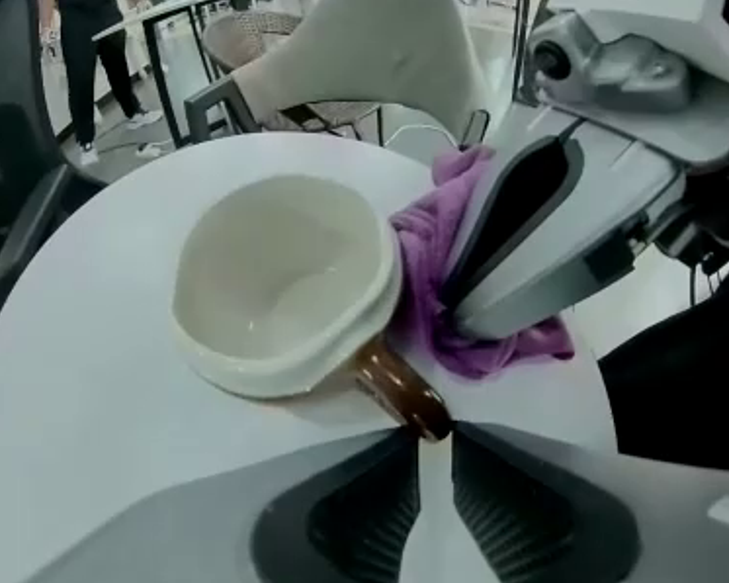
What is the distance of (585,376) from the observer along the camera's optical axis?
14.7 centimetres

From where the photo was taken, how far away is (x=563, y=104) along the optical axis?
0.096 metres

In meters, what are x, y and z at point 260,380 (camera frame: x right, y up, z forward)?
(-0.036, -0.030, 0.100)

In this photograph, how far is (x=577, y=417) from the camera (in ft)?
0.447

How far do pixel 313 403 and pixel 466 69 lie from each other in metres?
0.656

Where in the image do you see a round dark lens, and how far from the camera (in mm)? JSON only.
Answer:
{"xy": [556, 65], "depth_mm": 85}

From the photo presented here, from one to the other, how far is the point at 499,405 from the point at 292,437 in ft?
0.372

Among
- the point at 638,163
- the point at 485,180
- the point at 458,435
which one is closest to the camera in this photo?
the point at 638,163

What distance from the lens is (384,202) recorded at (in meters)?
0.220

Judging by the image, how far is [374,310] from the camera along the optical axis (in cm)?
11.8

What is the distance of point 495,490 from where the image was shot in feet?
0.256

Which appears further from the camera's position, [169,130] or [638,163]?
[169,130]

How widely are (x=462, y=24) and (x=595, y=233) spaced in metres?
0.660

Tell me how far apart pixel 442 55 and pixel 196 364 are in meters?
0.685

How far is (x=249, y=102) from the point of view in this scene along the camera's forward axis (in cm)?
56.0

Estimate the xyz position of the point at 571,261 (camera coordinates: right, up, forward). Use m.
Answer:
(0.064, 0.009, 0.077)

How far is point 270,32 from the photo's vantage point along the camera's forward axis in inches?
33.81
